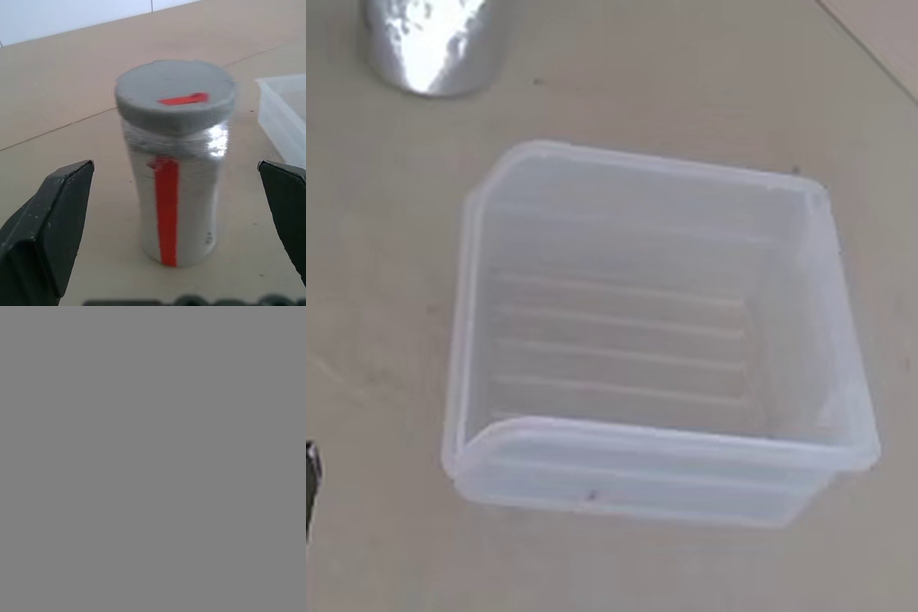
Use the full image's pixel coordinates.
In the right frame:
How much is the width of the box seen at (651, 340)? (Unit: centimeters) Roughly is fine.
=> approximately 12 centimeters
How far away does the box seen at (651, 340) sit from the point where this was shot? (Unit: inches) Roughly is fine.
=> approximately 13 inches
